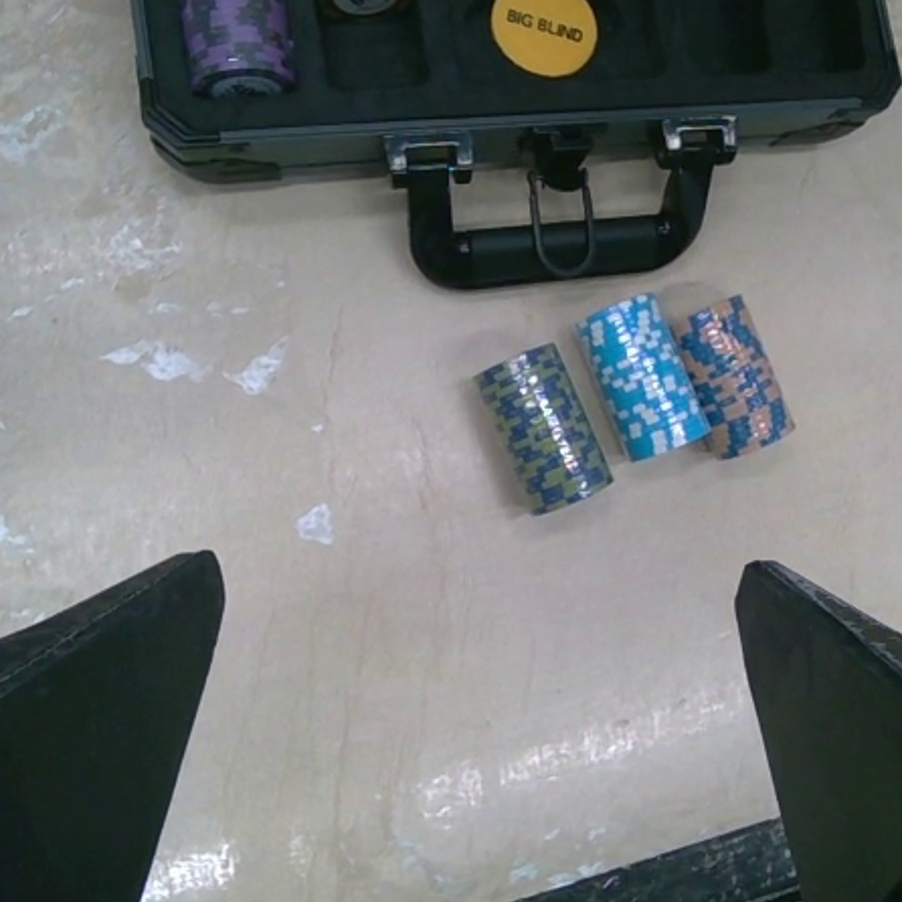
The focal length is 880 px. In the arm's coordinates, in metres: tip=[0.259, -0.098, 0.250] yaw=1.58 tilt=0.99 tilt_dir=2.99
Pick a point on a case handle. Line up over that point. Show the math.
Case handle: at (595, 247)
Where the gripper would land: (371, 554)
Gap right in the image ≈ 0.093 m
Gap up in the image ≈ 0.136 m
Image right, in the arm's axes = (cos(yaw), sin(yaw)) = (cos(1.58), sin(1.58)) = (-0.009, 1.000)
Image up, in the arm's axes = (-sin(yaw), cos(yaw)) = (-1.000, -0.009)
Move = gap right · image right + gap up · image up = 0.093 · (-0.009, 1.000) + 0.136 · (-1.000, -0.009) = (-0.137, 0.092) m
Goal = tip + move = (0.259, -0.098) + (-0.137, 0.092) = (0.122, -0.006) m
Length of the move = √((-0.137)² + 0.092²) = 0.165 m
Lined up before the move (within 0.02 m)? 0.165 ≥ 0.02, so no
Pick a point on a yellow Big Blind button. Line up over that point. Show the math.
Yellow Big Blind button: at (543, 15)
Where the gripper would land: (371, 554)
Gap right in the image ≈ 0.064 m
Gap up in the image ≈ 0.235 m
Image right, in the arm's axes = (cos(yaw), sin(yaw)) = (cos(1.58), sin(1.58)) = (-0.009, 1.000)
Image up, in the arm's axes = (-sin(yaw), cos(yaw)) = (-1.000, -0.009)
Move = gap right · image right + gap up · image up = 0.064 · (-0.009, 1.000) + 0.235 · (-1.000, -0.009) = (-0.236, 0.062) m
Goal = tip + move = (0.259, -0.098) + (-0.236, 0.062) = (0.023, -0.036) m
Length of the move = √((-0.236)² + 0.062²) = 0.244 m
Lined up before the move (within 0.02 m)? 0.244 ≥ 0.02, so no
